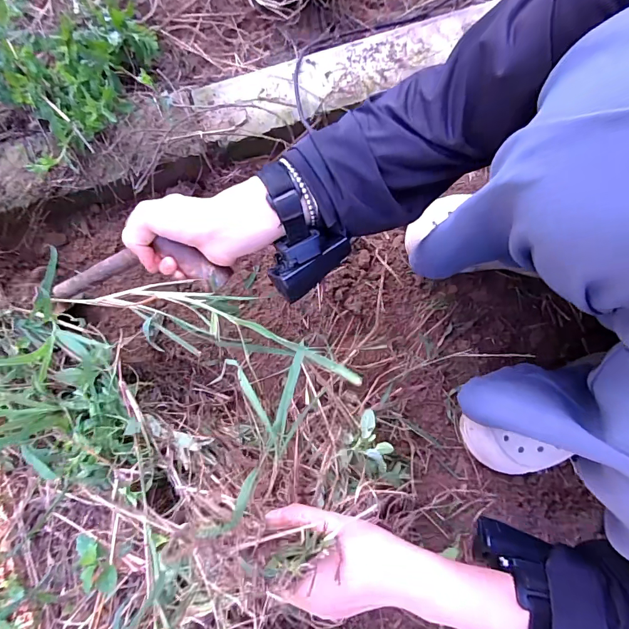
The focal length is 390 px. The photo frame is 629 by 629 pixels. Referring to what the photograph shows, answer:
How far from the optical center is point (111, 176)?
45.6cm

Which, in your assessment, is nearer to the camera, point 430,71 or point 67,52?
point 430,71

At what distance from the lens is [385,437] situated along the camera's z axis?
1.624 feet

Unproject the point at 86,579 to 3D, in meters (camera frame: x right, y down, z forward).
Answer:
(-0.196, 0.227, 0.329)

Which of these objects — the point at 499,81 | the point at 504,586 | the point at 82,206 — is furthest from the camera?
the point at 82,206

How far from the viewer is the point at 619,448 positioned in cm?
19.2

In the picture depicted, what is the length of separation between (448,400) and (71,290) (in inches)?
18.38

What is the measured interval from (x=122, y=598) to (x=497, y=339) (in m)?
0.536

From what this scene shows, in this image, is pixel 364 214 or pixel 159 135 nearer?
pixel 364 214

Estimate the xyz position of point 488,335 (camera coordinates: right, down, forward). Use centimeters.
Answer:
(22.9, 2.8, 52.9)

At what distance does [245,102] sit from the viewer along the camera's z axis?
486 mm

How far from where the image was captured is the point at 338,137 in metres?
0.302

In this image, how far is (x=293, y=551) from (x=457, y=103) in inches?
12.88

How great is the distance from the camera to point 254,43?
1.837 feet

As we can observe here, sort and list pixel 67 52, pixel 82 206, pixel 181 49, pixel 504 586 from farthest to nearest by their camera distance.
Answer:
pixel 181 49 → pixel 82 206 → pixel 67 52 → pixel 504 586

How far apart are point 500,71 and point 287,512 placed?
1.104 feet

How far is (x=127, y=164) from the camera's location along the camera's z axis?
0.454 metres

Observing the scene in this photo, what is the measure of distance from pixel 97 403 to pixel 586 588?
407 millimetres

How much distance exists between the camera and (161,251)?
33.8cm

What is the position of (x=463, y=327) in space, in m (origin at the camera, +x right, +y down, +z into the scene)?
(0.195, 0.017, 0.525)

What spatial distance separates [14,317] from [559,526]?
2.210 feet

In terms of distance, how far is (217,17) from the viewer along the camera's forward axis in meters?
0.558

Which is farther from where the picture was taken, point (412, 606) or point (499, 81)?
point (412, 606)
